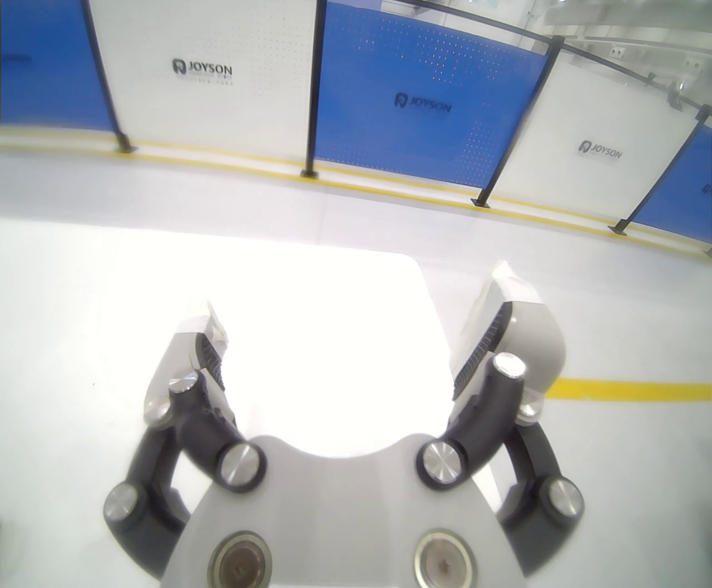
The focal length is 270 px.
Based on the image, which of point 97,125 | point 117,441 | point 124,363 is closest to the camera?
point 117,441

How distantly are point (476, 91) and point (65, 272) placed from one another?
7.404 feet

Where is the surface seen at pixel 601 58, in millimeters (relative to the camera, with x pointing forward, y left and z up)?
(1549, -1635, 1486)

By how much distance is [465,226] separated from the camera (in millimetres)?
1961

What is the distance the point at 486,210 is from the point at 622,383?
1504mm

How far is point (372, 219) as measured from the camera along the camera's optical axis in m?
1.83

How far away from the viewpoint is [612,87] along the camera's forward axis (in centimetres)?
164.7

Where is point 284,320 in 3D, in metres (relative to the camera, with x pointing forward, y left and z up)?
(0.339, 0.085, -0.045)

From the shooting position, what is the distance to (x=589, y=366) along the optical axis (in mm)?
1264

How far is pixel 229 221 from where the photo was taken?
159.7 centimetres

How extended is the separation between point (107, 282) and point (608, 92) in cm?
282.2

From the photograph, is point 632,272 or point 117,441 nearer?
point 117,441

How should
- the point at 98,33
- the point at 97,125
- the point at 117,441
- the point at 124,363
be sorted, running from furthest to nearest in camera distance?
the point at 97,125 → the point at 98,33 → the point at 124,363 → the point at 117,441

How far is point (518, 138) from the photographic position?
1922 millimetres

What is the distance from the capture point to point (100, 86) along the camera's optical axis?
1698mm

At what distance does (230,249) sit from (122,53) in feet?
7.45

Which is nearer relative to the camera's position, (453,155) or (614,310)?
(614,310)

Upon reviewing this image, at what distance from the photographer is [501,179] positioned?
214.4cm

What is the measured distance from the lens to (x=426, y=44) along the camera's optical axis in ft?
5.15

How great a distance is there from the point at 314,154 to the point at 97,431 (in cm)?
212.7

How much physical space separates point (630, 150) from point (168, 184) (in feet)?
11.32

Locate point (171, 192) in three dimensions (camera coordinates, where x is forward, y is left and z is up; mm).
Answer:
(1707, 1184, 599)

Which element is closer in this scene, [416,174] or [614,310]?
[614,310]
